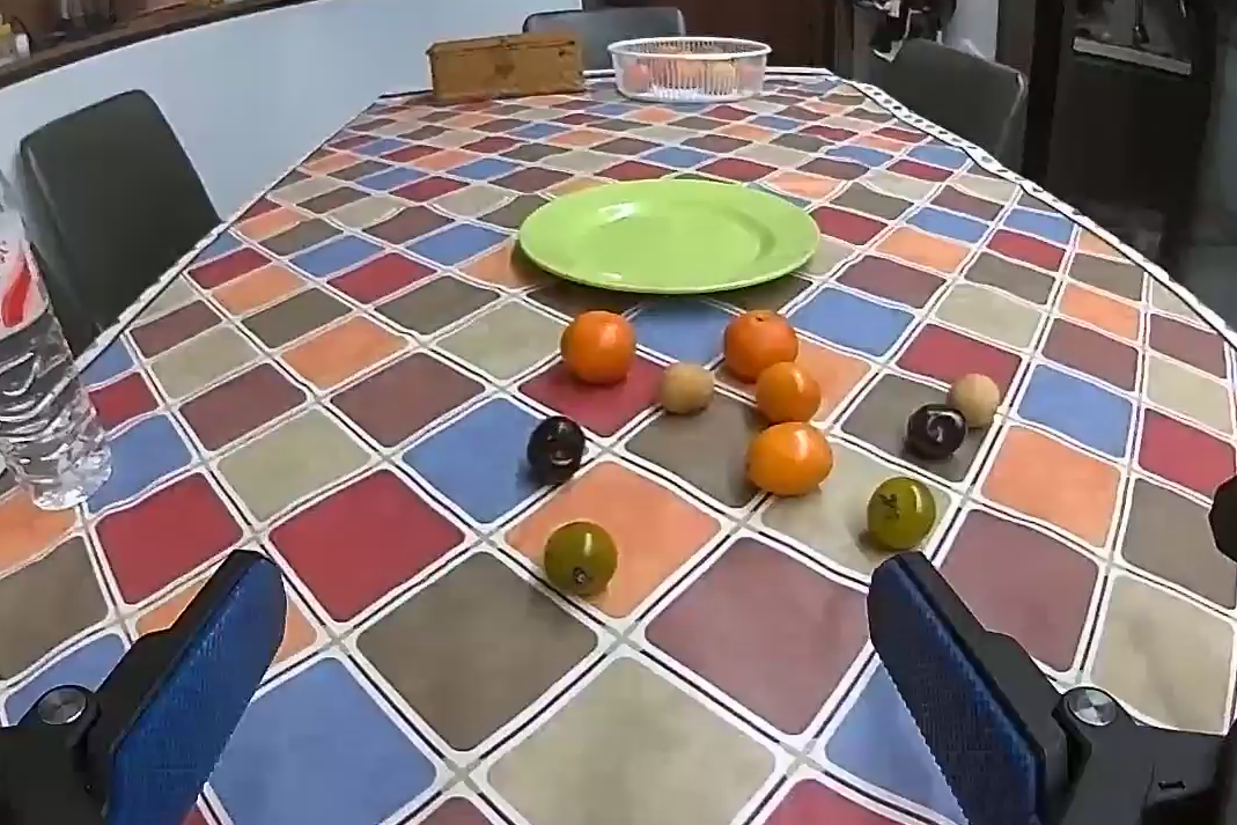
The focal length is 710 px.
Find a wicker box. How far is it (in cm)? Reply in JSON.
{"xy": [516, 61], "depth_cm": 108.1}
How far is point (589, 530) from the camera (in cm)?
25.3
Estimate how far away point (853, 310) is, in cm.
42.6
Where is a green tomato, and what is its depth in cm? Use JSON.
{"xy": [903, 510], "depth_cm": 24.8}
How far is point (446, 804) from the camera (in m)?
0.182
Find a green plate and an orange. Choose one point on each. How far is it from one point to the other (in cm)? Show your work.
Green plate: at (645, 234), depth: about 54.1 cm
Orange: at (599, 344), depth: about 35.9 cm
Offset across the image: about 9.6 cm
Depth offset = 54.1 - 35.9 = 18.2 cm
Total distance = sqrt(offset across the image^2 + depth offset^2) = sqrt(9.6^2 + 18.2^2) = 20.6 cm
